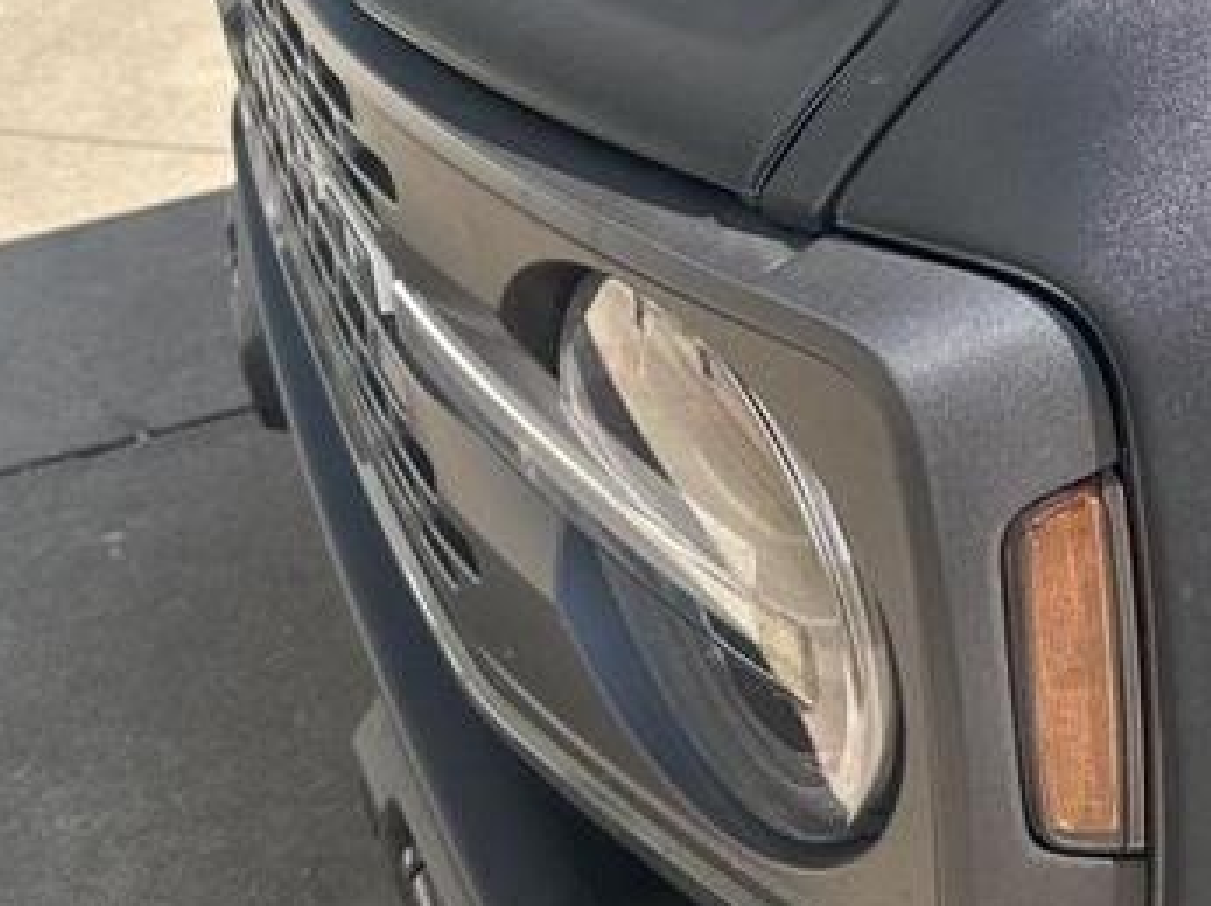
Depth reading at pixel (x=134, y=869)? Round it. Use a full sentence.
Along the camera's viewing axis, pixel (x=134, y=869) is 2.4 m out.
In three-dimensional space, how far apart are pixel (x=208, y=827) and the amber turn signal light located at (x=1076, y=669)? Round it. Use a full sentence.
The amber turn signal light located at (x=1076, y=669) lies at a distance from pixel (x=208, y=827) of about 1.4 m.
What is the depth separation between pixel (x=1121, y=459) and pixel (x=208, y=827), the farther of the two? Round it. Use a full sentence.
Along the optical axis, pixel (x=208, y=827) is offset behind pixel (x=1121, y=459) by 1.2 m.
what depth is the amber turn signal light at
Round it. Use a full sentence.
The amber turn signal light sits 1.3 m from the camera.
